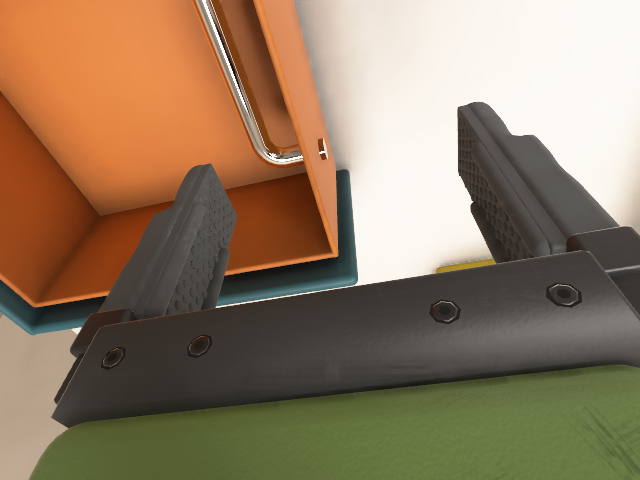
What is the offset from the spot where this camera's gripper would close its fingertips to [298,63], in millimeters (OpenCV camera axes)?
(-17, -61, 41)

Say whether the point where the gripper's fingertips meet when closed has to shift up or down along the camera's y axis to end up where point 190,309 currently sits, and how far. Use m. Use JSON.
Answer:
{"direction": "down", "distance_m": 0.051}

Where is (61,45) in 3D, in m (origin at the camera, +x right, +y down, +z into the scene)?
(-0.158, -0.119, 0.229)

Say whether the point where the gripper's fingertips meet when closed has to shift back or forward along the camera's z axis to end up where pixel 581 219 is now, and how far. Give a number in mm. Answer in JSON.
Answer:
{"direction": "back", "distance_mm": 71}

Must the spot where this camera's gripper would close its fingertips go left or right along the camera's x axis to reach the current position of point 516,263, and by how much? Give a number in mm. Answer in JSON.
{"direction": "right", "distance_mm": 27}

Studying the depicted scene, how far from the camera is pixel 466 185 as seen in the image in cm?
13.9

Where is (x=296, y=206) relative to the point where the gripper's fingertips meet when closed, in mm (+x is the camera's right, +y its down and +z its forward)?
(-22, 7, 104)

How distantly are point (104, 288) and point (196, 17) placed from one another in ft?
0.573

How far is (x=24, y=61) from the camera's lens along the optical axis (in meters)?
0.236

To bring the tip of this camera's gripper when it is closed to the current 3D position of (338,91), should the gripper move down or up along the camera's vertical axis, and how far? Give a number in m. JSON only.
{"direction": "up", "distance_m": 0.073}

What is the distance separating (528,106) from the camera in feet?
0.861

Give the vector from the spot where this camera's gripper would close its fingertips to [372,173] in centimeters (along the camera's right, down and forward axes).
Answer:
(3.6, -2.4, 14.9)

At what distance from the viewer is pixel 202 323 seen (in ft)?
0.235

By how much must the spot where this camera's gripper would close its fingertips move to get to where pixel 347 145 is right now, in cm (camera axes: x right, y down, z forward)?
(1.5, -4.2, 13.4)

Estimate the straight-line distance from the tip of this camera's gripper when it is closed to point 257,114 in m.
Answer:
0.073

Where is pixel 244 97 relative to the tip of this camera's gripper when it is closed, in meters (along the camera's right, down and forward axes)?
(-0.045, -0.043, 0.040)

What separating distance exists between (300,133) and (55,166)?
22.3cm

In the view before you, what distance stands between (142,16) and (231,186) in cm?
12.2

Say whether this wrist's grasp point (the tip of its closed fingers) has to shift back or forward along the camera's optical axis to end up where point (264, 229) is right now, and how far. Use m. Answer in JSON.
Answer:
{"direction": "forward", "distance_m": 0.093}

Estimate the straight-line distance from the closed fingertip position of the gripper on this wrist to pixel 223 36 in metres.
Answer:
0.085
